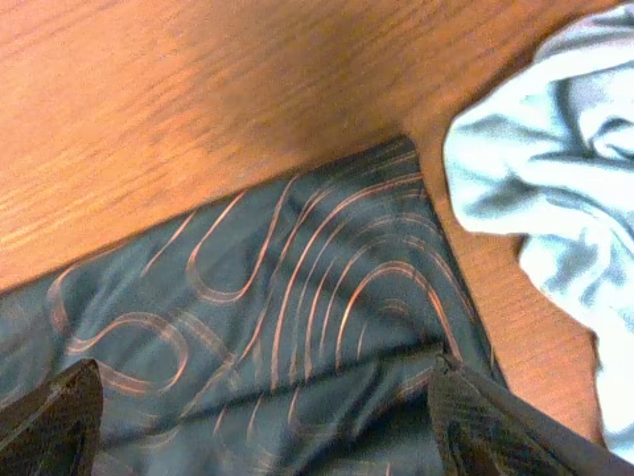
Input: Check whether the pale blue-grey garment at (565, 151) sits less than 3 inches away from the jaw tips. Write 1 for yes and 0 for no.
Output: 0
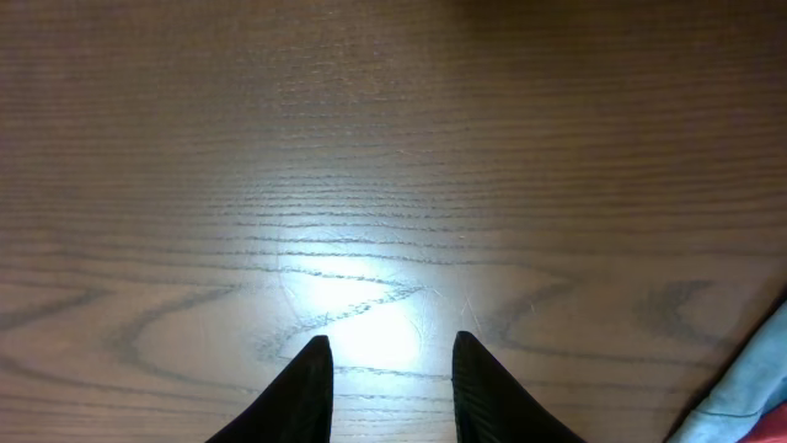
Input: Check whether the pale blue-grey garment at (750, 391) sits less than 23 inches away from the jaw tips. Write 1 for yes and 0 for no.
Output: 1
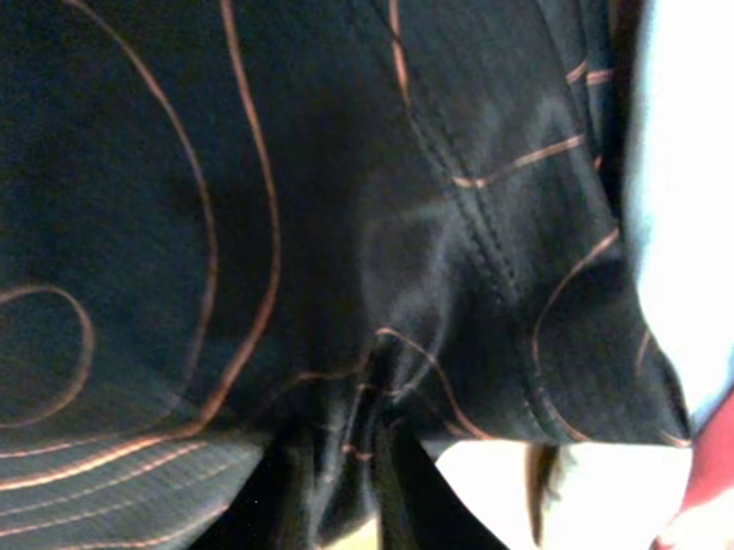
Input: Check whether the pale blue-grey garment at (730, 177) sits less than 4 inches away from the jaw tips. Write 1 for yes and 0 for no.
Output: 1
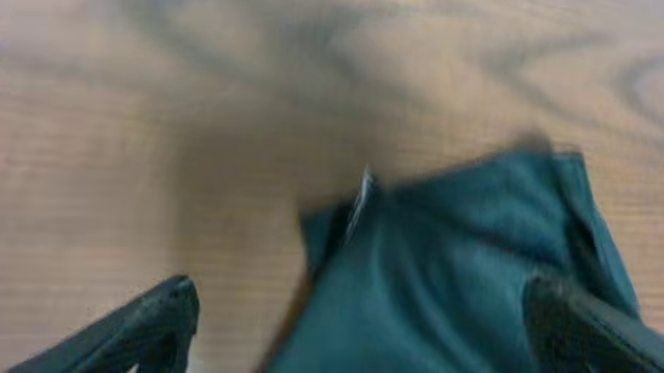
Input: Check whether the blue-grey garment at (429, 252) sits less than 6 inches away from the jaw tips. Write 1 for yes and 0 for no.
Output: 1
